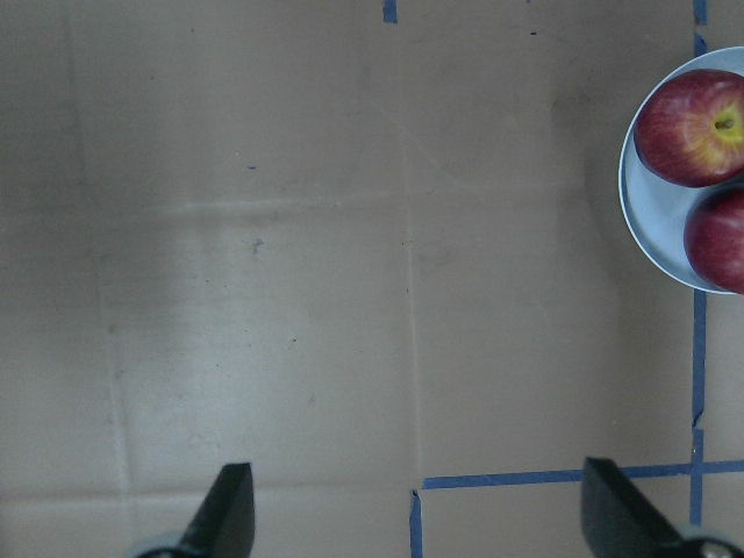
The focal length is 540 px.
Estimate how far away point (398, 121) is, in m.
0.422
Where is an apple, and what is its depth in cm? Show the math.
Position in the image: (688, 134)
Opposite edges: (688, 71), (688, 186)
Apparent size = 186 - 71 = 115 px
Real size ≈ 7.7 cm
Distance from the camera = focal length * real size / apparent size = 540 * 7.7 / 115 = 36.2 cm
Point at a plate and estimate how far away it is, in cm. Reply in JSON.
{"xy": [657, 206], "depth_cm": 41.6}
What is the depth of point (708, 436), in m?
0.442
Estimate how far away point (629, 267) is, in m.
0.430
